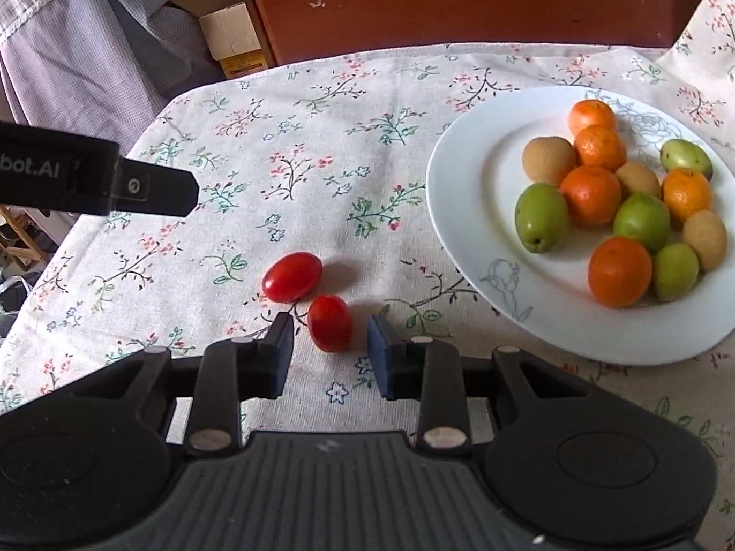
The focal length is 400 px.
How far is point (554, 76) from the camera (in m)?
0.271
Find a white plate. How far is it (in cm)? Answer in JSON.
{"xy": [476, 179], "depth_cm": 20.4}
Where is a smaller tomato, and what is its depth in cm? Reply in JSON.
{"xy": [330, 319], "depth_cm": 16.5}
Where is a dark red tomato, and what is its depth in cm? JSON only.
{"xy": [292, 278], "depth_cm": 18.6}
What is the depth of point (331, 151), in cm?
26.8
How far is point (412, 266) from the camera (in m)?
0.190
